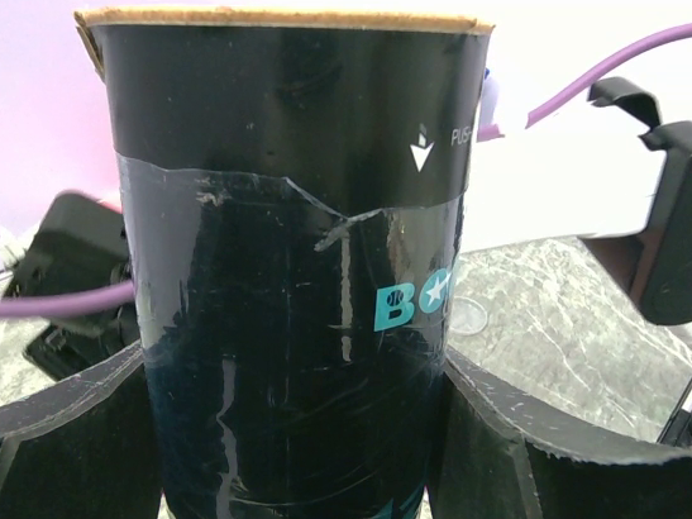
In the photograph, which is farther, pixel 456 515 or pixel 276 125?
pixel 456 515

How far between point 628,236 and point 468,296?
41.1 centimetres

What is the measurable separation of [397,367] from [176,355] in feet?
0.127

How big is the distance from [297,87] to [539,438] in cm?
5.8

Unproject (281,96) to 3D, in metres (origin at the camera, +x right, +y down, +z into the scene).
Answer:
(-0.008, -0.020, 0.063)

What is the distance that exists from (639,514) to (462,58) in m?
0.060

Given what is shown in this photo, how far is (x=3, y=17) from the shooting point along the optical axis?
1.775ft

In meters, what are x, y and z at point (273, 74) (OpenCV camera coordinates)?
(-0.009, -0.023, 0.061)

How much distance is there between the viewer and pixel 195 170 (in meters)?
0.069

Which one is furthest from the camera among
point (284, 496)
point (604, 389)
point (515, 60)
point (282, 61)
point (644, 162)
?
point (515, 60)

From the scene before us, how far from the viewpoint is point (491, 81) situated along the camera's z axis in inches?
33.09

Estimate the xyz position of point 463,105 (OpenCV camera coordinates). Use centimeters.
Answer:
(1.8, -2.3, 7.6)

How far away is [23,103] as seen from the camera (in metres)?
0.600

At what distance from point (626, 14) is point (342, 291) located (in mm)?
776

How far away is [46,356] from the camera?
1.074 feet

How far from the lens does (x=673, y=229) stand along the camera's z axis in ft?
0.824

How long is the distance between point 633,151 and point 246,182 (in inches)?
9.21

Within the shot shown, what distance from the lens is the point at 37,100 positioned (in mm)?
609

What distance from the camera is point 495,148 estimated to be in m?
0.251

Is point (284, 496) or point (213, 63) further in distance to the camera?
point (284, 496)

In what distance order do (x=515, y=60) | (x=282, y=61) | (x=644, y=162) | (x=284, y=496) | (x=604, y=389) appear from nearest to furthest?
(x=282, y=61) → (x=284, y=496) → (x=644, y=162) → (x=604, y=389) → (x=515, y=60)

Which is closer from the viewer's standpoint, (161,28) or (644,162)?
(161,28)

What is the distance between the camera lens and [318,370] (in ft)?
0.263
